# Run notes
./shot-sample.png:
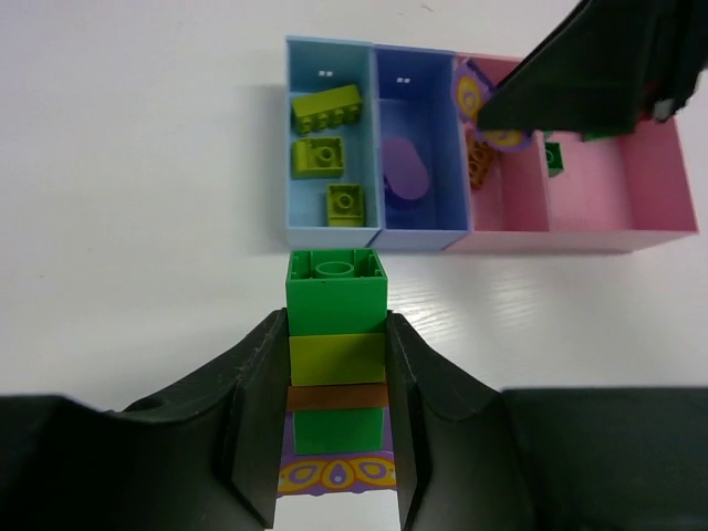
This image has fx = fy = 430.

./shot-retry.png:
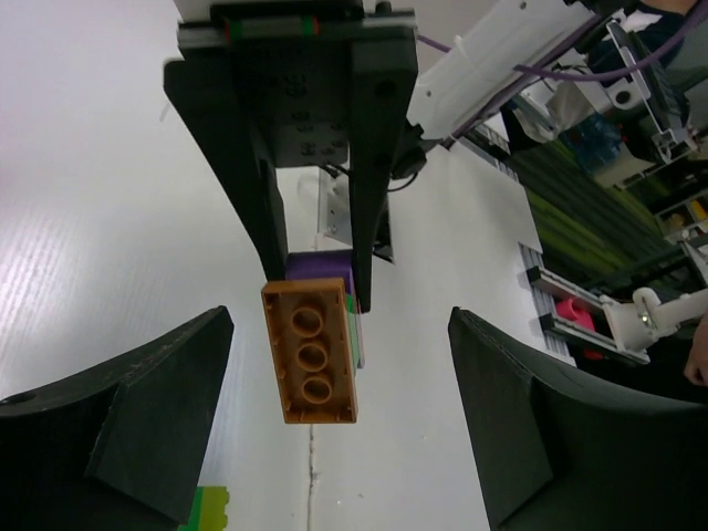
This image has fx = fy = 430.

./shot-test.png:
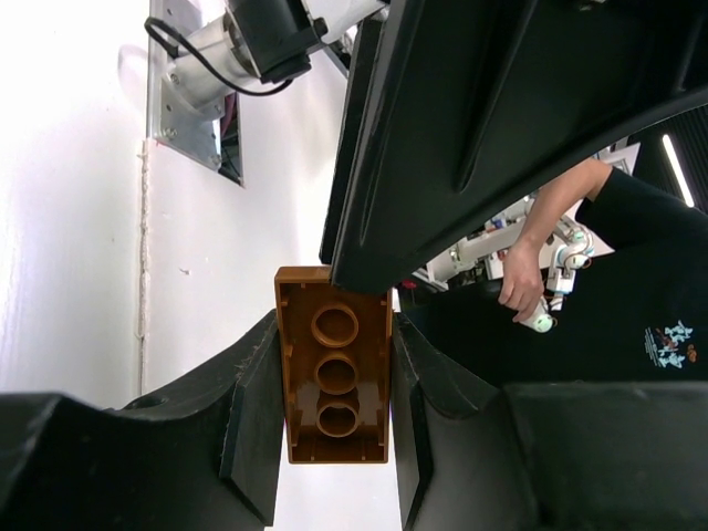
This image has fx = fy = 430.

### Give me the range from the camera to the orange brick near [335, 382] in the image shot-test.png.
roughly 5.2 in

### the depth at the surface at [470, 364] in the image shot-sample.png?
roughly 15.9 in

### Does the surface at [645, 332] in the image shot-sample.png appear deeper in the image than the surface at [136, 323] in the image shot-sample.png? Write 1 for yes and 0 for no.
1

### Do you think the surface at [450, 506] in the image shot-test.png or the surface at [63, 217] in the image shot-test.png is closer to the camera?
the surface at [450, 506] in the image shot-test.png

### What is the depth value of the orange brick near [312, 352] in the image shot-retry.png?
roughly 7.1 in

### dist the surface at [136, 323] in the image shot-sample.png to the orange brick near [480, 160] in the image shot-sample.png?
roughly 13.8 in

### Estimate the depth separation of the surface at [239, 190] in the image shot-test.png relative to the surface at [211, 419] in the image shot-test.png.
roughly 17.0 in

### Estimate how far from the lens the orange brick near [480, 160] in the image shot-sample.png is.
roughly 17.0 in

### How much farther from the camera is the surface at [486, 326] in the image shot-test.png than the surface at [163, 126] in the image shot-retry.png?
17.5 in

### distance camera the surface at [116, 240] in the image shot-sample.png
roughly 14.6 in

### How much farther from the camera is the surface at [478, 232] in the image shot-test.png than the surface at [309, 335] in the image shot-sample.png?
41.6 in

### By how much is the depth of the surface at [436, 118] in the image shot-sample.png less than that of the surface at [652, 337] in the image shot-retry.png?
21.5 in

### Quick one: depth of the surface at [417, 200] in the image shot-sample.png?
roughly 15.6 in

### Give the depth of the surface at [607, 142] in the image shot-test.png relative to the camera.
roughly 3.8 in

